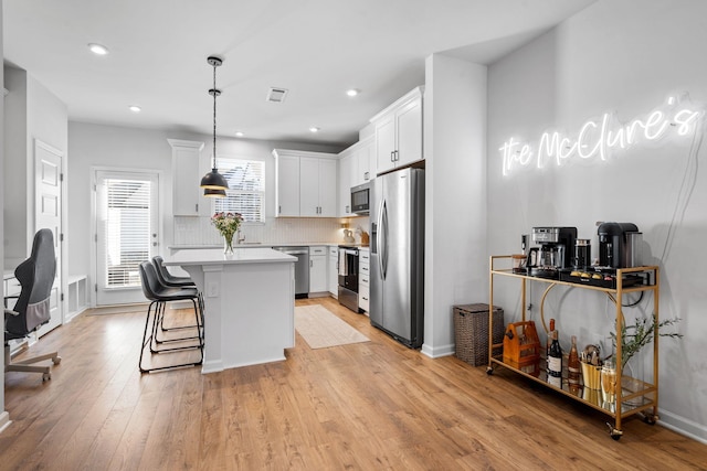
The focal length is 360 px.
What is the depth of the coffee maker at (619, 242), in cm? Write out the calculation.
Edges: (619, 222), (619, 268)
True span ≈ 27.7 cm
Apparent span = 268 - 222 = 46 px
Distance from the camera = focal length · true span / apparent span = 360 · 27.7 / 46 = 216.8 cm
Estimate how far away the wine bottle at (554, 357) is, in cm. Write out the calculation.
Edges: (554, 330), (554, 377)
True span ≈ 32.0 cm
Apparent span = 377 - 330 = 47 px
Distance from the camera = focal length · true span / apparent span = 360 · 32.0 / 47 = 245.1 cm
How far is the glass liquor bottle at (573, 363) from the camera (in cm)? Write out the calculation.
Edges: (573, 335), (574, 385)
True span ≈ 33.6 cm
Apparent span = √((574 - 573)² + (385 - 335)²) = 50 px
Distance from the camera = focal length · true span / apparent span = 360 · 33.6 / 50 = 241.9 cm
